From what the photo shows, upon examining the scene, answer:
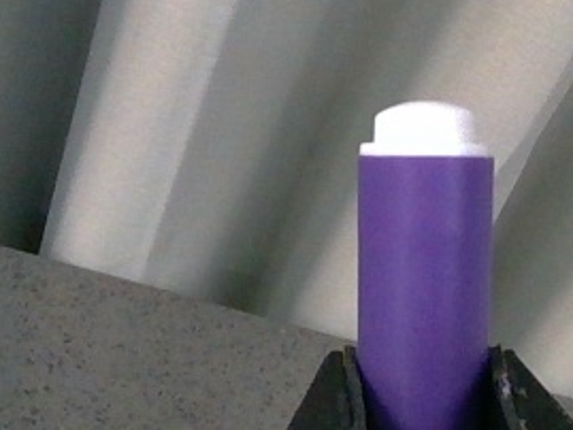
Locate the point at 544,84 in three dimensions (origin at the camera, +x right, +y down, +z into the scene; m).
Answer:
(0.105, -0.054, 0.341)

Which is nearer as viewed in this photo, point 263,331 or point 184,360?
point 184,360

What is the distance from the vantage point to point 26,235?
0.436 meters

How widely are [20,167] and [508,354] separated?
1.166 feet

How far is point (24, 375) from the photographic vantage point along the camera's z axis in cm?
34.5

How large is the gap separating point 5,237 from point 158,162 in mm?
106

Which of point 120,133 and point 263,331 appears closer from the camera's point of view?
point 120,133

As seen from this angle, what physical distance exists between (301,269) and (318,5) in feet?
0.458

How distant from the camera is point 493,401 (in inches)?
3.62

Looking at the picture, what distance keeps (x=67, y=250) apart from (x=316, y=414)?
13.65 inches

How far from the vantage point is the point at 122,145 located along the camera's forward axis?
1.223 ft

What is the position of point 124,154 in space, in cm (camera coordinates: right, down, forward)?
(-7.0, -2.6, 37.5)

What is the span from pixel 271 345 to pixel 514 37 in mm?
185

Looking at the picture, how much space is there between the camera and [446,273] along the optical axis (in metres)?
0.087

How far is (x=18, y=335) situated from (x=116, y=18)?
5.44 inches

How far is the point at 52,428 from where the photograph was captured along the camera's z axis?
0.328 m

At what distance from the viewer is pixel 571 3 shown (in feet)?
1.061

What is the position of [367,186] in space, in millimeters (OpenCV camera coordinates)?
(9, -3, 91)

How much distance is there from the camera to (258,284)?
0.457 metres

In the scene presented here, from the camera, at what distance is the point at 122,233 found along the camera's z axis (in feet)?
1.308
